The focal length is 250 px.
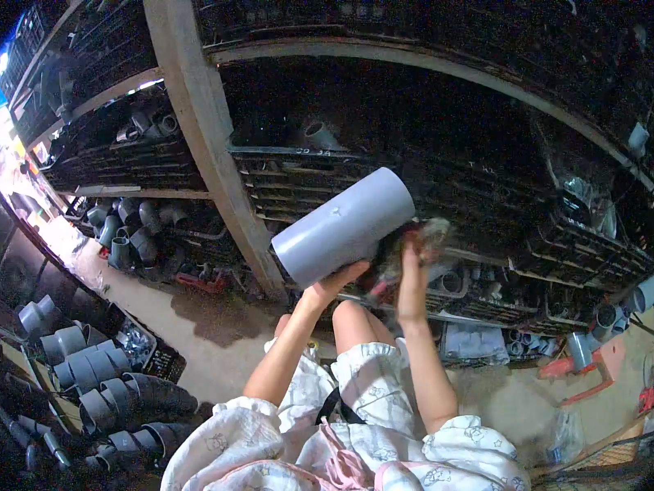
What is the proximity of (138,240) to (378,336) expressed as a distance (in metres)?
0.793

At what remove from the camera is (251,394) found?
308mm

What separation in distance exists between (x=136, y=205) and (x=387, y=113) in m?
0.790

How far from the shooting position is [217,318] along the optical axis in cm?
112.7

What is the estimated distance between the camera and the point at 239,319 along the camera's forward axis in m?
1.122

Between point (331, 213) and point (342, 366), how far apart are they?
15.65 inches

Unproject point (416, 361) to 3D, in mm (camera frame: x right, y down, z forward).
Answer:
(122, 161, 306)

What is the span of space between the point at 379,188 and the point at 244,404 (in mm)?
315

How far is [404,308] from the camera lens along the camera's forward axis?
0.285 m

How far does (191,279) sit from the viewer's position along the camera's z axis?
1.113 meters

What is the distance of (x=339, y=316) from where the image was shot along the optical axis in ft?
1.980

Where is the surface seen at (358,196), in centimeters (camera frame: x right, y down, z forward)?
(3.2, -4.9, 24.8)

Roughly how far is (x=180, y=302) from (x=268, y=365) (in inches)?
43.47

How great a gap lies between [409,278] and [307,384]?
1.210 feet

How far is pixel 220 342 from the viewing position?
3.697ft

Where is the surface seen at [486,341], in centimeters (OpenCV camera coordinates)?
(60.9, 36.8, 77.4)

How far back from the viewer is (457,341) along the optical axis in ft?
2.622

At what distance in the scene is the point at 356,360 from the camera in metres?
0.490
